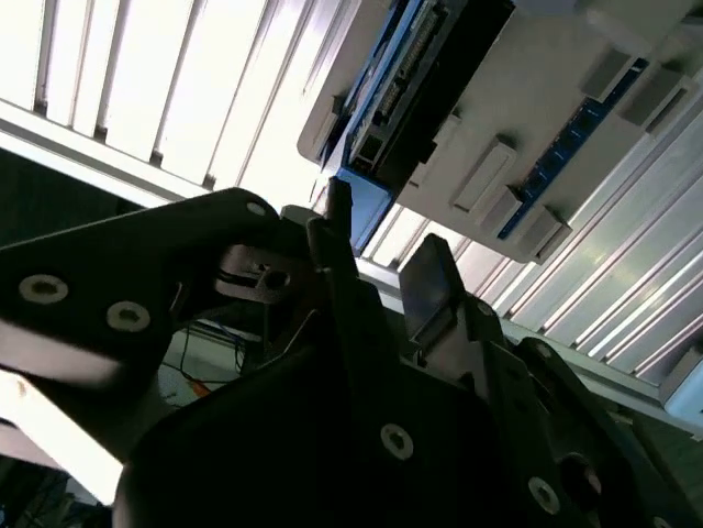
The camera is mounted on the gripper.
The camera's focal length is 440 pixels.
Question: Range to the spot at <595, 107> (millimetres)?
Answer: 267

Question: Report the depth value at the spot at <548, 212>. [millimetres]
Answer: 315

Question: Quick sanity check: the spot at <73, 427> more than 50 millimetres out from the camera?
Answer: yes

Question: Along the camera's depth axis, how much farther is the spot at <21, 198> than the spot at <28, 381> (millimetres)?
Answer: 1137

Question: checking depth order, the spot at <317, 54> or the spot at <613, 338> nearer the camera?
Answer: spot at <317, 54>

Question: What distance is there between the spot at <21, 198> and the spot at <595, 107> (millimetres)?
Answer: 1424

Question: How long would a straight line from the spot at <73, 427> to the spot at <548, 212> be (millimetres)?
Answer: 318

